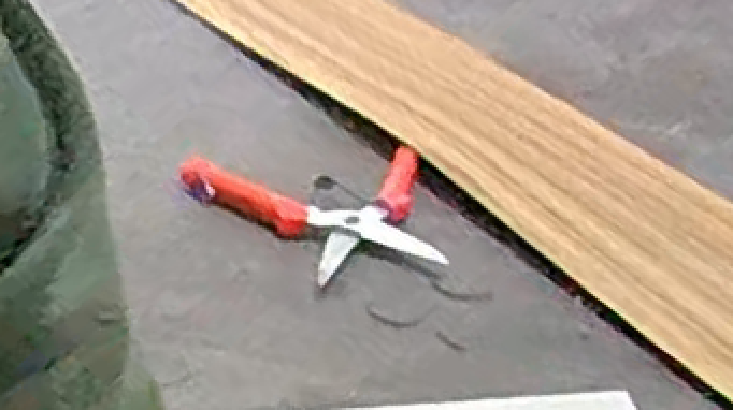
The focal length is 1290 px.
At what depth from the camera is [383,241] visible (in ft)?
2.286

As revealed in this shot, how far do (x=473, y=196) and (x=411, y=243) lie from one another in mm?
77

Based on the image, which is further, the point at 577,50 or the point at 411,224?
the point at 577,50

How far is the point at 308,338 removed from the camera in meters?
0.630

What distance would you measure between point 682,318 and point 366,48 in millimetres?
384

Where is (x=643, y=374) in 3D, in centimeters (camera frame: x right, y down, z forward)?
(13.3, 8.2, 60.8)

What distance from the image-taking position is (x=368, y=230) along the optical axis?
27.60 inches

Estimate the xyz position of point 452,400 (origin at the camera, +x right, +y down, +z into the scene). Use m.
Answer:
(0.039, 0.090, 0.592)

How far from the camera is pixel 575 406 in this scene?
0.587 meters

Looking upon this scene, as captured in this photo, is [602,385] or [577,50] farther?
[577,50]

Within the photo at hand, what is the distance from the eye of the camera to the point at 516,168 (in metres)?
0.784

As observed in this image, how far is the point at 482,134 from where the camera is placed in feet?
2.718

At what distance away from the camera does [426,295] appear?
0.663 m

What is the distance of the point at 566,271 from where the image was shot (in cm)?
68.5

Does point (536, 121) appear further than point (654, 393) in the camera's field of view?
Yes

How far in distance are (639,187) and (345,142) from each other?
0.613 ft

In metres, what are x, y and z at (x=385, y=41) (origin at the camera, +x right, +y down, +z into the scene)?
(0.015, -0.120, 0.953)

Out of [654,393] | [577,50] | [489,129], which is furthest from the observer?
[577,50]

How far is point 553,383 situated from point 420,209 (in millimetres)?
163

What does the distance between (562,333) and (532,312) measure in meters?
0.023

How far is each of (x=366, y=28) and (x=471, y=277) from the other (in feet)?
1.146

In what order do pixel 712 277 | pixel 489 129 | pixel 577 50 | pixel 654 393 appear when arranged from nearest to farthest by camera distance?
pixel 654 393, pixel 712 277, pixel 489 129, pixel 577 50

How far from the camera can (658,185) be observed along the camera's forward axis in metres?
0.766
